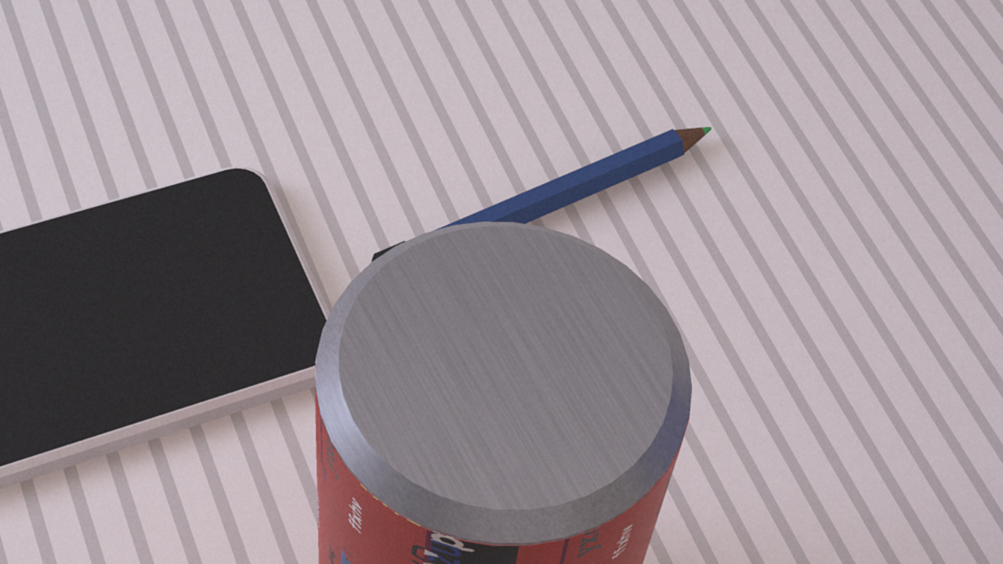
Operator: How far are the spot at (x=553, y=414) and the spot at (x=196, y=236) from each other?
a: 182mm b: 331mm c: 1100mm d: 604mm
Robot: a
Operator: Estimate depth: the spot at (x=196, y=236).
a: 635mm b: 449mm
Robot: b
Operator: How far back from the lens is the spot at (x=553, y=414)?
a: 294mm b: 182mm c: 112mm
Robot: a
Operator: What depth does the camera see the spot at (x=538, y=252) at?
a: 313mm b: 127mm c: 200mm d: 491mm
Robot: a
